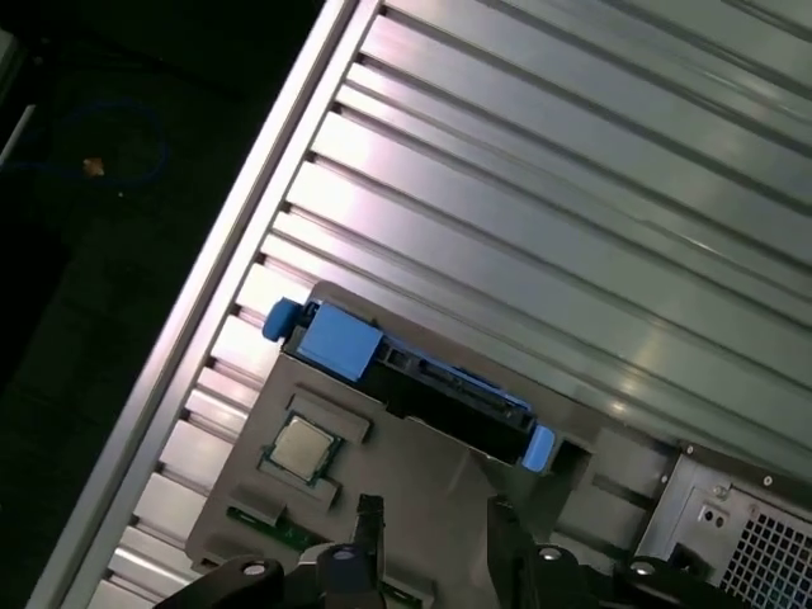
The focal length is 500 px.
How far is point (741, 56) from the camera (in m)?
0.361
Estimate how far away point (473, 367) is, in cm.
34.4
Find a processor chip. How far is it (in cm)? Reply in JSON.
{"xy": [302, 447], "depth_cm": 32.5}
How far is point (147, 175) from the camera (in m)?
1.168
